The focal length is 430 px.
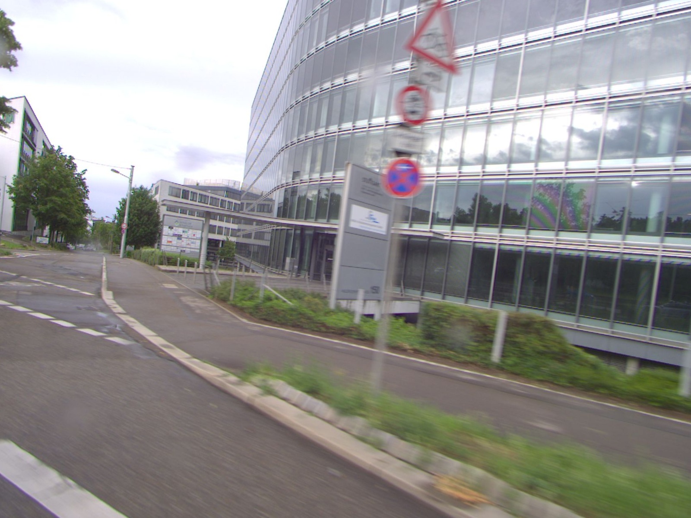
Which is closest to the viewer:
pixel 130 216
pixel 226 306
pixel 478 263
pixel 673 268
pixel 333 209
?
pixel 226 306

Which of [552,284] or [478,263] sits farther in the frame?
[478,263]

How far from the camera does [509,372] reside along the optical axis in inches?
288

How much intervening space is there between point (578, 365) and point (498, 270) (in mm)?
17694

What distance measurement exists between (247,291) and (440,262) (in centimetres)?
1688

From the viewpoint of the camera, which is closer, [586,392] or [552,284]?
[586,392]

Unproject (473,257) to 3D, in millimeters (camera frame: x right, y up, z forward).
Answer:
(7397, 80, 25385)

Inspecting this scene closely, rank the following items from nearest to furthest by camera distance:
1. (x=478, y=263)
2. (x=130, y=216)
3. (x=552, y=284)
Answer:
(x=552, y=284), (x=478, y=263), (x=130, y=216)

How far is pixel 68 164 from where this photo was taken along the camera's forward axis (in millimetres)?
68113

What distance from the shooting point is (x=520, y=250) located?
23.8 metres

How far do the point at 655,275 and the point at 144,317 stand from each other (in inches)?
845

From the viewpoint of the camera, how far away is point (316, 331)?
907 cm

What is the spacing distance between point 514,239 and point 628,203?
5215mm

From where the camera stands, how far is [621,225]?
25935 mm

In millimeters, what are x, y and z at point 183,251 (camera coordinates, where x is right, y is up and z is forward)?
(-12841, 533, 33049)

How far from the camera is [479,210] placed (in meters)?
25.3

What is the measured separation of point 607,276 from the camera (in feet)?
85.9

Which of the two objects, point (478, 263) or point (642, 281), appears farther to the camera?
point (478, 263)

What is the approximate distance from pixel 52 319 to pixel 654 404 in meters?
9.94

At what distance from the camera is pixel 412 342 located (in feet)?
27.5

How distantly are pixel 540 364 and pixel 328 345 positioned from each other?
11.8ft

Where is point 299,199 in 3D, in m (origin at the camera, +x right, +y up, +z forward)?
(-3.86, 4.82, 35.77)

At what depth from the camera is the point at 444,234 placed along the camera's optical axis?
2652 centimetres
